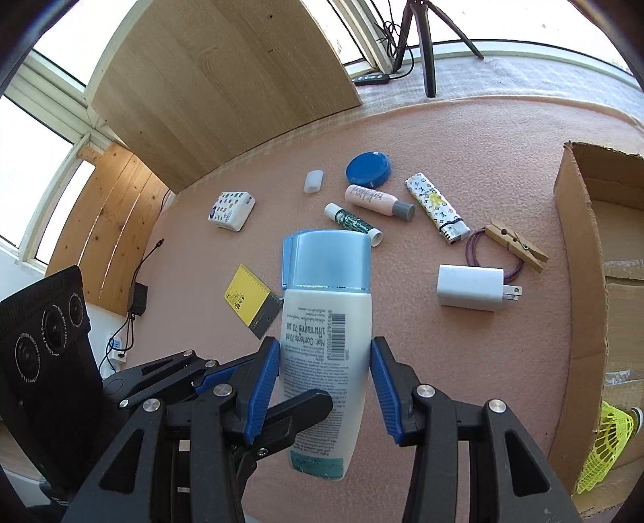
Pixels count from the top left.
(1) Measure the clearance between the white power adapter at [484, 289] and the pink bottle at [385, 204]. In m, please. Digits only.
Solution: 0.067
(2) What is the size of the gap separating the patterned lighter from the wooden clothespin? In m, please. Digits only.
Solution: 0.014
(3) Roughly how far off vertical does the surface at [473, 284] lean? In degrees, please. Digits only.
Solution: 86
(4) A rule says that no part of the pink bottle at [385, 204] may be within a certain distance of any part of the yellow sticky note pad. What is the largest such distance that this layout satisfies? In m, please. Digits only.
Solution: 0.127
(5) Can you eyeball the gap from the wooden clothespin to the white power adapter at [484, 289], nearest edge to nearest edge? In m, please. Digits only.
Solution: 0.025
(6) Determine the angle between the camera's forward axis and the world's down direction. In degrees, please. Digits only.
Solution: 39
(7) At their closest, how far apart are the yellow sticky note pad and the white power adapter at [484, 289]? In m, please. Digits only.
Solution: 0.177
